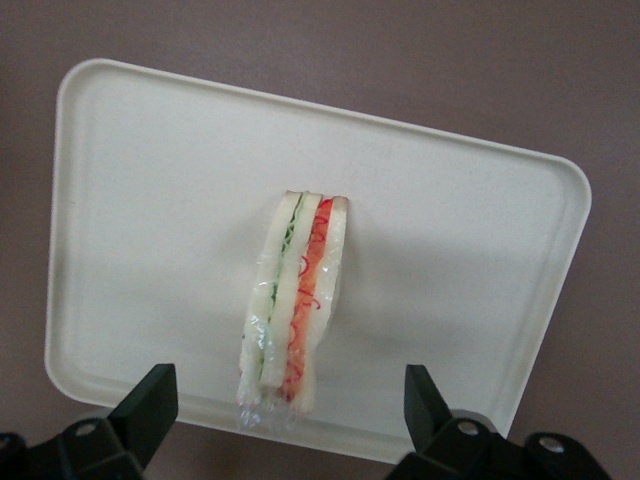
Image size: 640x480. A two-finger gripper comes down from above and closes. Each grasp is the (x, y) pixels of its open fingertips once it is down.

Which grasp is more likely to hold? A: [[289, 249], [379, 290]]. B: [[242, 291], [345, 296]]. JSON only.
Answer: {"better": "B", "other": "finger_hits_object"}

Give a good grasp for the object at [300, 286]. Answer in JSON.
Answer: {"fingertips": [[236, 287], [348, 309]]}

